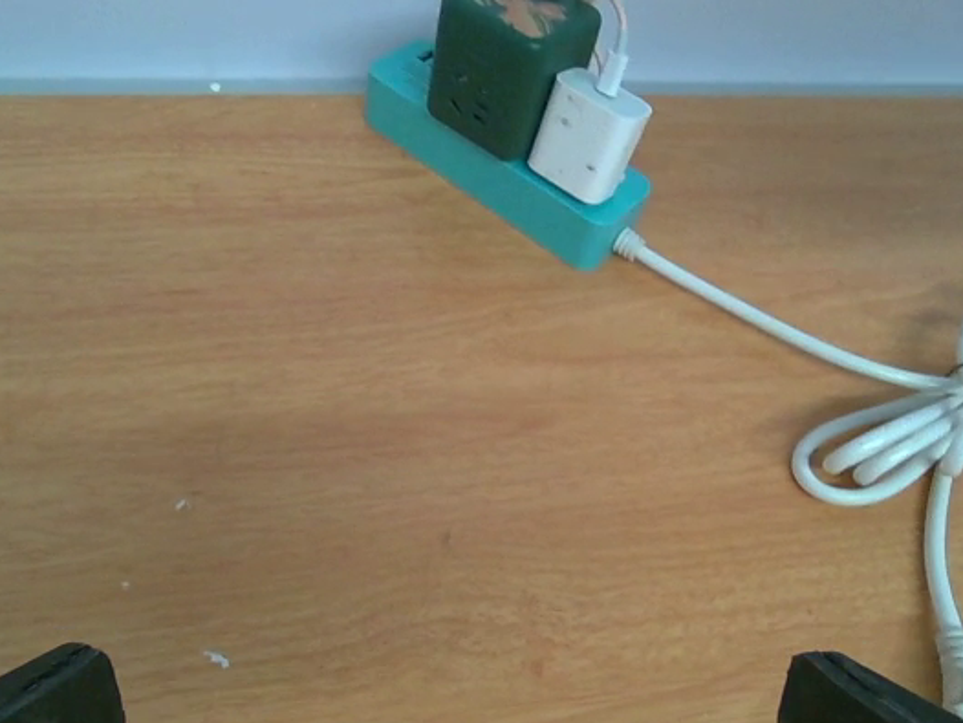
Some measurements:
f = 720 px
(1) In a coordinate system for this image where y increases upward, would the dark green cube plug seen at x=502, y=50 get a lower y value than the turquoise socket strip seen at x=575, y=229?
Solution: No.
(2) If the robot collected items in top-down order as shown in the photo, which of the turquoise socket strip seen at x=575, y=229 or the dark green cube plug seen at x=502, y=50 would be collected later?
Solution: The turquoise socket strip.
